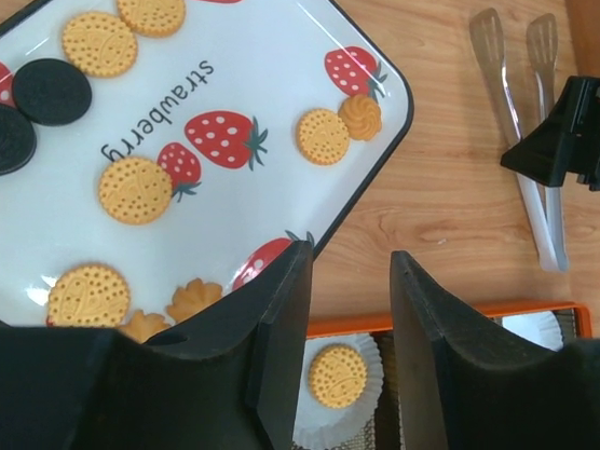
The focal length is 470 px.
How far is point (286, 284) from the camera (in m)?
0.104
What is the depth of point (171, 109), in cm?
35.3
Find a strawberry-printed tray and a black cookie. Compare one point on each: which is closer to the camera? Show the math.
Strawberry-printed tray: at (200, 110), depth ≈ 36.3 cm
Black cookie: at (51, 87), depth ≈ 31.0 cm
Compare the depths: 31.0 < 36.3
Answer: black cookie
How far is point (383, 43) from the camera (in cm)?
45.4
